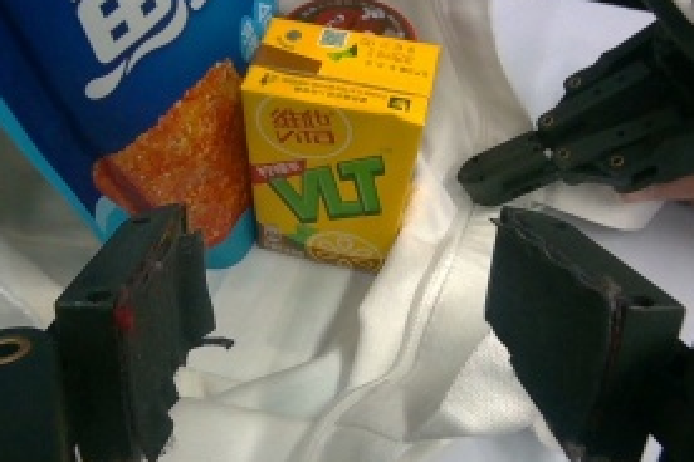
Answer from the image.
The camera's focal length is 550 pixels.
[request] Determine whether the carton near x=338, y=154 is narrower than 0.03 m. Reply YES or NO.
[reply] NO.
